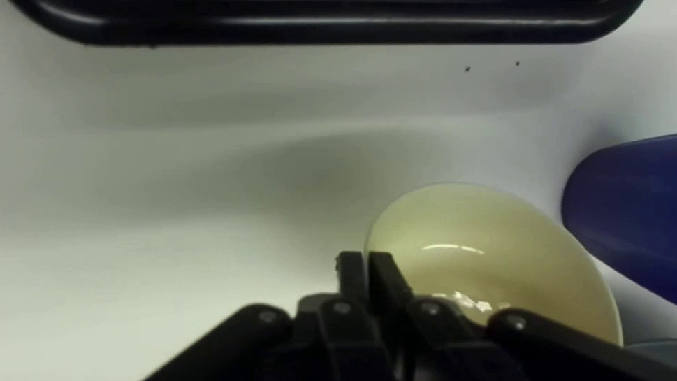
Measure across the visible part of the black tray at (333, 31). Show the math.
True size ≈ 22.2 cm
Edge pixels: (17, 7), (638, 7)
Size in the image = 638 − 17 = 621 px
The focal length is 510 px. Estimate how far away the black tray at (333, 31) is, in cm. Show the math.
Distance = focal length × true size / size in the image = 510 × 22.2 / 621 = 18.2 cm
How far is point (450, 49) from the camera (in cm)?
21.3
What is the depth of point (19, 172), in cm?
18.6
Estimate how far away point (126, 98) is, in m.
0.189
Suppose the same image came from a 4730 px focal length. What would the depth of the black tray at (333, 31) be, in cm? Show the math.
Distance = focal length × true size / size in the image = 4730 × 22.2 / 621 = 169.1 cm
